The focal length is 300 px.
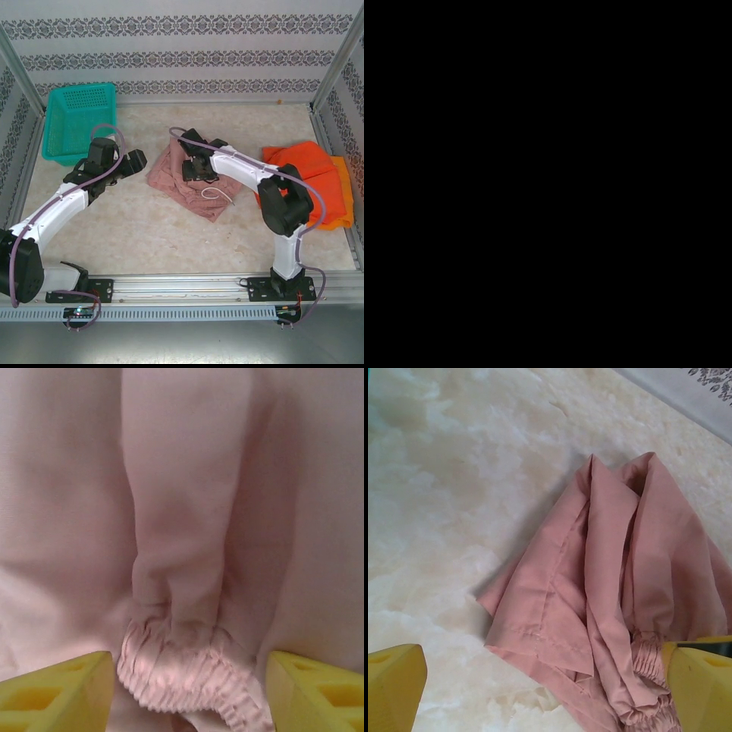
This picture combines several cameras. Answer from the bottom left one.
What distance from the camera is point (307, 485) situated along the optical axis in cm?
8.2

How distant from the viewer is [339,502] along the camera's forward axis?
80mm

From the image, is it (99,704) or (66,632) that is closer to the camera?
(99,704)

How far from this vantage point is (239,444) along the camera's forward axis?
0.276 feet

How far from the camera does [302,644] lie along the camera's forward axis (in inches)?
3.49

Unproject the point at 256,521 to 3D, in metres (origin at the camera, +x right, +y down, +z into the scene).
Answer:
(0.023, -0.009, 0.093)

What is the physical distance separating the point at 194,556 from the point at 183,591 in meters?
0.01

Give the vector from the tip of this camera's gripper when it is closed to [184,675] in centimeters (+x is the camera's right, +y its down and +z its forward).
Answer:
(-0.2, 0.7, 0.9)

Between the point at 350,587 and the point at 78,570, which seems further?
the point at 78,570

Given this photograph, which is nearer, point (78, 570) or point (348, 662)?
point (348, 662)

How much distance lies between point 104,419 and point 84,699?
0.08 meters

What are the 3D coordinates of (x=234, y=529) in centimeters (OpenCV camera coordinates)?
(1.7, -0.7, 9.7)

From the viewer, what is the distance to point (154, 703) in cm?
10.4

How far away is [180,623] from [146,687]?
27mm

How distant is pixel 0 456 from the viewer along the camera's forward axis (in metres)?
0.10

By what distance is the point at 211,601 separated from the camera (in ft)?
0.32

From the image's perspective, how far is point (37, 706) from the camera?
7.1 cm

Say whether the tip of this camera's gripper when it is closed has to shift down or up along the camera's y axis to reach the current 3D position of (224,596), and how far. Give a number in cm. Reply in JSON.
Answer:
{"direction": "up", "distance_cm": 2.1}

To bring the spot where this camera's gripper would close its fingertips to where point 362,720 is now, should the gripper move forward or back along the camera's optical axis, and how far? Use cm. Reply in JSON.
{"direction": "back", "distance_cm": 3.6}

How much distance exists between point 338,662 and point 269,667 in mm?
20

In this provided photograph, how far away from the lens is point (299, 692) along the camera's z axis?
0.07 meters

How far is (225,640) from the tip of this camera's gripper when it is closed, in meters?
0.01

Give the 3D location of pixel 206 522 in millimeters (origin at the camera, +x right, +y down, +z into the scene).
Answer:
(7, -8, 90)

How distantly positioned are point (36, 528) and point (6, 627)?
0.132 ft
